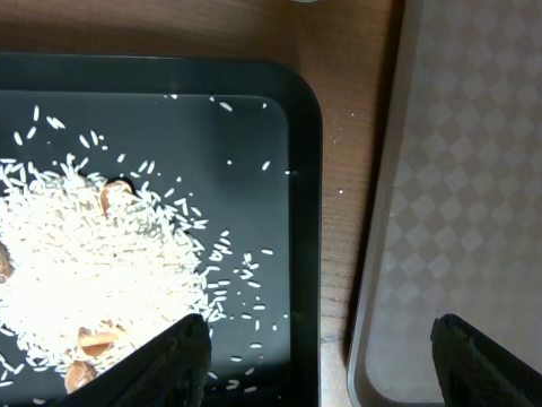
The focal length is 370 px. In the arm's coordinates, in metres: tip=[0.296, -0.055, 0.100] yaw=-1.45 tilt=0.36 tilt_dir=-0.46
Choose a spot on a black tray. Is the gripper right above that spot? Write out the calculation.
Black tray: at (107, 94)
Where the gripper would land: (278, 236)
Error right in the image ≈ -0.079 m
Error up in the image ≈ 0.072 m
Image right, in the arm's axes = (cos(yaw), sin(yaw)) = (cos(-1.45), sin(-1.45)) = (0.121, -0.993)
Image up, in the arm's axes = (-sin(yaw), cos(yaw)) = (0.993, 0.121)
Move = error right * image right + error up * image up = -0.079 * (0.121, -0.993) + 0.072 * (0.993, 0.121) = (0.062, 0.087) m
Target = tip + move = (0.296, -0.055) + (0.062, 0.087) = (0.358, 0.032) m
Length of the move = sqrt(0.062^2 + 0.087^2) = 0.107 m
Lined up (within 0.02 m)? 0.107 >= 0.02, so no
